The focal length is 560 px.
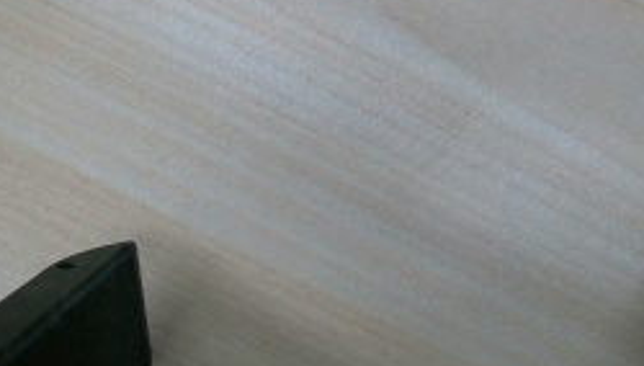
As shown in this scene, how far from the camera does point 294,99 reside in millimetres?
105

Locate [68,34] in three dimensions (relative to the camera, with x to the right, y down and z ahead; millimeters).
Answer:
(-48, -28, 113)

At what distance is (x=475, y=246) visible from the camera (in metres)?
0.10

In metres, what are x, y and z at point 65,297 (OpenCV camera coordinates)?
(-0.029, 0.013, 0.066)

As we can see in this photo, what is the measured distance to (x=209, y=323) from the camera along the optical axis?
0.314 ft

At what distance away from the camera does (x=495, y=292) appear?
9.2cm

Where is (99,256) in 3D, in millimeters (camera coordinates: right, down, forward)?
(-30, 10, 77)

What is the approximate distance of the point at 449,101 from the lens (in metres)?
0.10

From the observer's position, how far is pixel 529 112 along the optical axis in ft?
0.33

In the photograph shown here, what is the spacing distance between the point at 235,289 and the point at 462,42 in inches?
2.42

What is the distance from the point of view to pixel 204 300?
0.10 m

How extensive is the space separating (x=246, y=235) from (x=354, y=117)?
29mm

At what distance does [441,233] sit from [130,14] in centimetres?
7.2

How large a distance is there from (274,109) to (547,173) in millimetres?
51

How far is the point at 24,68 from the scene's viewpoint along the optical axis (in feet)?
0.37

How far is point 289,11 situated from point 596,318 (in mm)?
79

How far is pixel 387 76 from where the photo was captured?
0.344 ft
